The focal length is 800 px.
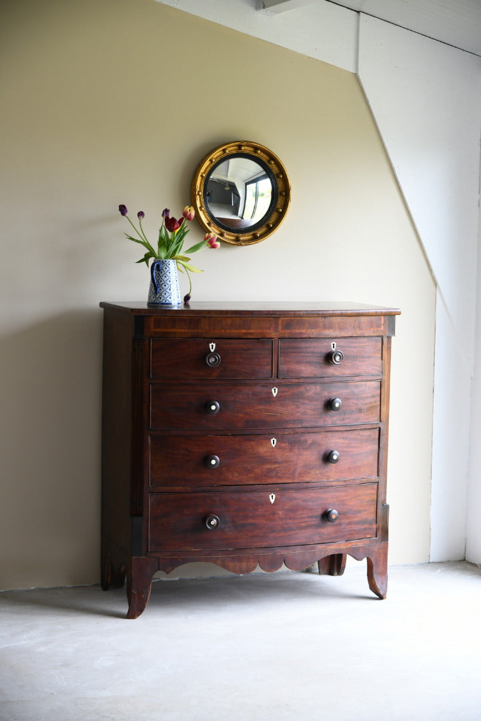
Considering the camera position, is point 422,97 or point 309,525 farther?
point 422,97

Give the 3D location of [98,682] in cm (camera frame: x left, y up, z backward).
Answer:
(43, -97, -243)

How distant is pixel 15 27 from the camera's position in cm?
305

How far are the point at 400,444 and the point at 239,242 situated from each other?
120 centimetres

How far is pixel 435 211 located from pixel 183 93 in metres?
1.26

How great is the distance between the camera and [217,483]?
291cm

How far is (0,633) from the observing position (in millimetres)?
2775

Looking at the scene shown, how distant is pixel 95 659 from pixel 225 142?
2058mm

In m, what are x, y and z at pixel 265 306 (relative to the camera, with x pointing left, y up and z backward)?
(-0.10, 0.21, -3.11)

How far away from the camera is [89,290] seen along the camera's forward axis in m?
3.22

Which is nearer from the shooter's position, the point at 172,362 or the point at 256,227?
the point at 172,362

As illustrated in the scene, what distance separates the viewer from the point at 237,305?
3.15 metres

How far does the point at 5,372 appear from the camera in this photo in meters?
3.14

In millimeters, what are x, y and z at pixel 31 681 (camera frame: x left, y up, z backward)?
(632, -967, -2426)

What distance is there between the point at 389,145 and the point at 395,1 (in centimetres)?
59

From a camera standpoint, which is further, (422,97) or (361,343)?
(422,97)

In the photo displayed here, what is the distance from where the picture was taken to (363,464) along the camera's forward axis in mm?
3102

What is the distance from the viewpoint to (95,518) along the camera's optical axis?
129 inches

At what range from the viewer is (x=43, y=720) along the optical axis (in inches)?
86.2

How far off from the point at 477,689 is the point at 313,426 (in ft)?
3.40

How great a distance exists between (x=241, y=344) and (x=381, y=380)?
1.99 feet
